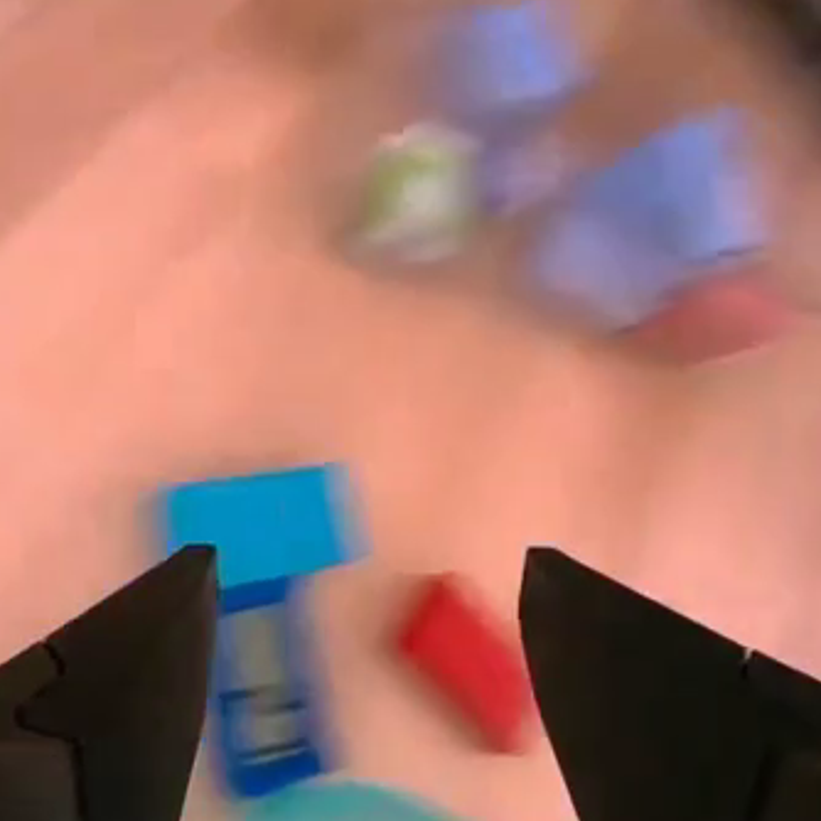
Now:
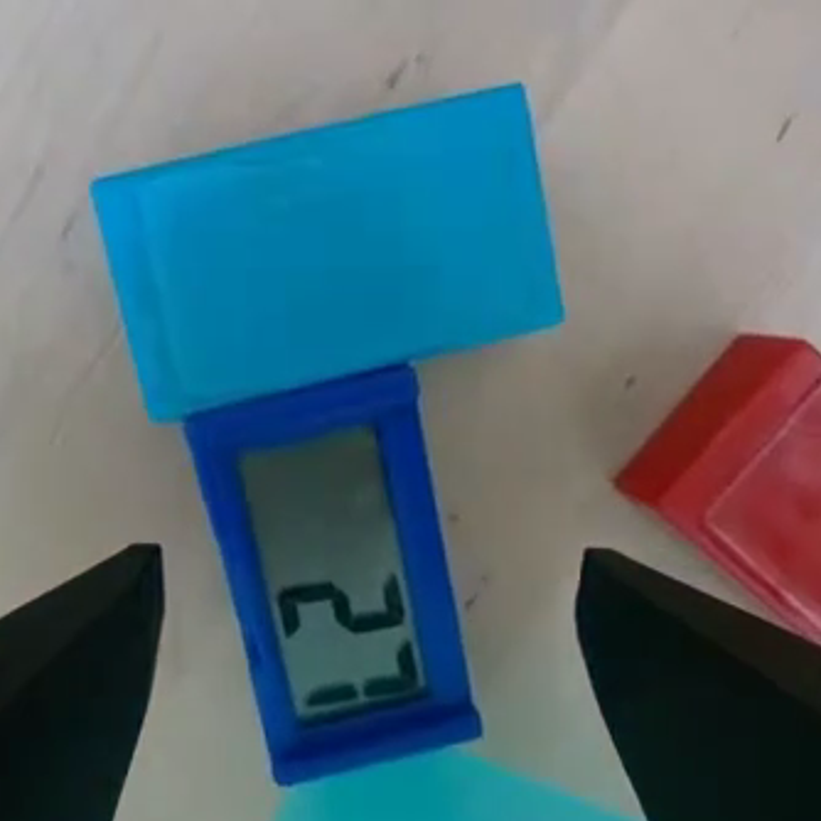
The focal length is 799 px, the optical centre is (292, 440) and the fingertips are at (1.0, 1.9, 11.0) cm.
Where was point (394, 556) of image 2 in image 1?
[282, 674]
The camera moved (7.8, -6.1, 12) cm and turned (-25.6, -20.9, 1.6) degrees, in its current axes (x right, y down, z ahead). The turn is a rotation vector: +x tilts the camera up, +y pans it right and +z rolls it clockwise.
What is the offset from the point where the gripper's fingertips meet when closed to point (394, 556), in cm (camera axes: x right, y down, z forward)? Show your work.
In image 1: (282, 674)
Lens distortion: small
With the camera's turn undone = (282, 674) rotated by (25.6, 20.9, -1.6) degrees = (588, 304)
Shift in y = 304 - 556 = -252 px
Pixels from centre = 304 - 440 = -136 px
Depth = (focal length · move down - pixels from centre · move ahead) / shift = (799 · (-6.1) - (-136) · 12) / (-252) = (-4873.9 - (-1632)) / (-252) = -3241.9 / (-252) = 12.9 cm
Right of the camera = (x - centre x) · depth / focal length = (394 - 292) · 12.9 / 799 = 1.6 cm
Down from the camera = (y - centre y) · depth / focal length = (556 - 440) · 12.9 / 799 = 1.9 cm
Offset = (right, down, depth) - fingertips = (1.6, 1.9, 12.9) - (1.0, 1.9, 11.0) = (0.6, 0.0, 1.9) cm
Is that point where the fingertips would close? no
